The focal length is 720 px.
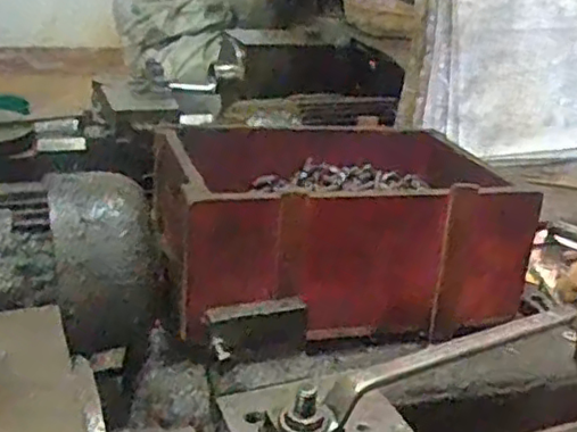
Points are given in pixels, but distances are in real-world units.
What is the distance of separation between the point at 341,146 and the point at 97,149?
1.838 ft

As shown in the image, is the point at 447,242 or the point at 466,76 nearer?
the point at 447,242

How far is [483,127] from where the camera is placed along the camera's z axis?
3.271ft

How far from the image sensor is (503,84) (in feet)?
3.231

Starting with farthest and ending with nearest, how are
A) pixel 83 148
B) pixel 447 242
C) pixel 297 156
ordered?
pixel 83 148 → pixel 297 156 → pixel 447 242

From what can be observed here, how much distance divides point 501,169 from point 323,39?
26.07 inches

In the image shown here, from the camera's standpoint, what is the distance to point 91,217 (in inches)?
25.09

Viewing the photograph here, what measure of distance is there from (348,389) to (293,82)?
1.066 meters

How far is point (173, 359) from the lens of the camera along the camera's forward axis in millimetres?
653

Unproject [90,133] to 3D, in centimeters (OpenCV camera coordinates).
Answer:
(-37.2, -15.5, 135.8)

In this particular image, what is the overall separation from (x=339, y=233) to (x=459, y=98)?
42.2 cm

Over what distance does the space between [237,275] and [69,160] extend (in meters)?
0.769

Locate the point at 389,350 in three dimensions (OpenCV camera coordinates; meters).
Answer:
(0.103, 0.137, 0.726)

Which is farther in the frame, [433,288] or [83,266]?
[433,288]

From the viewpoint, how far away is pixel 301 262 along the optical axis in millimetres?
656

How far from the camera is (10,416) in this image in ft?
1.015

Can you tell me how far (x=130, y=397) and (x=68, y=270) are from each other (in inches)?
4.87

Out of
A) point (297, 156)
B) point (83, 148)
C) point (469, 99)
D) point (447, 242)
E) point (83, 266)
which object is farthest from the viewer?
point (83, 148)

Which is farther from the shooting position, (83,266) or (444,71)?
(444,71)

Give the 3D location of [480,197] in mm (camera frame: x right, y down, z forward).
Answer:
(187, -18, 695)

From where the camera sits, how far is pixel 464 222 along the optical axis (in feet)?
2.268

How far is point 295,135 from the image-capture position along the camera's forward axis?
88.4cm

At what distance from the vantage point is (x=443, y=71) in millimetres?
972
